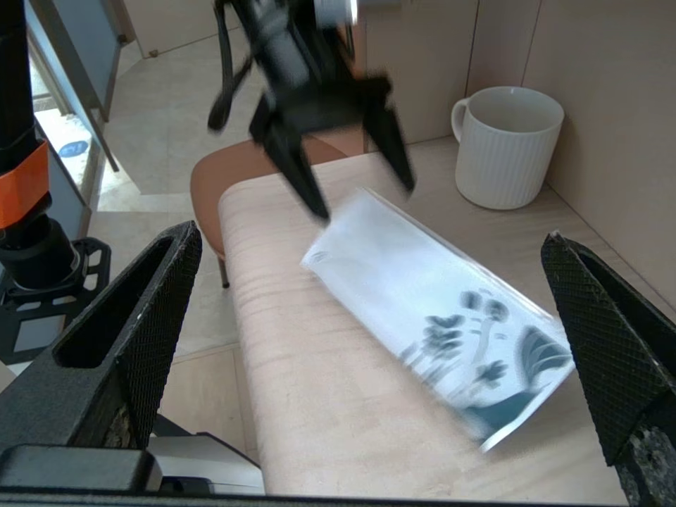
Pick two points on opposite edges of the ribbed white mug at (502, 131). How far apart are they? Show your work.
Actual size: about 12.8 cm
Edge pixels: (479, 206), (517, 86)
Apparent size = sqrt((517 - 479)^2 + (206 - 86)^2) = 126 px
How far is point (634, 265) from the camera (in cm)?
41.2
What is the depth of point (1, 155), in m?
0.47
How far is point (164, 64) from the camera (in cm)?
280.9
